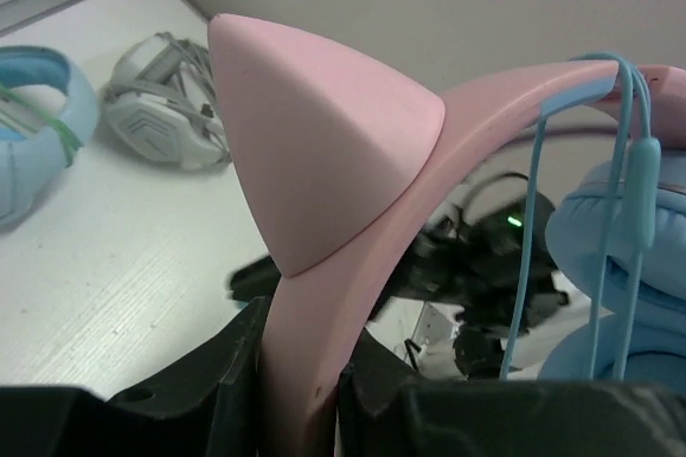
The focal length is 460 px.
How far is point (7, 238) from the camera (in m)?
0.48
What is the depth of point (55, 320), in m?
0.47
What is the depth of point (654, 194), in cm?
12.7
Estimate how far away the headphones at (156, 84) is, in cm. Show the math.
Physical size ≈ 14.9 cm
Edges: (147, 39), (173, 162)
Size in the image = √((173 − 147)² + (162 − 39)²) = 126 px
Depth = focal length × physical size ÷ size in the image = 460 × 14.9 ÷ 126 = 54.4 cm
